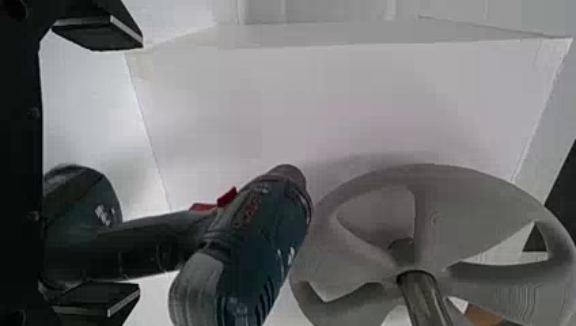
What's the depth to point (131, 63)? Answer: 28.5 cm
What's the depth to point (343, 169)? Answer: 32.7 cm
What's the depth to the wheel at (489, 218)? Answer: 25.1 cm
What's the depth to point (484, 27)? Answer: 32.8 cm
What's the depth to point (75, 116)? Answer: 22.5 cm
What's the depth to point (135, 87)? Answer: 29.5 cm
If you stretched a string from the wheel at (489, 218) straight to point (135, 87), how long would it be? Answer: 35.4 cm
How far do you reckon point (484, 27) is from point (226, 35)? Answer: 30.5 cm
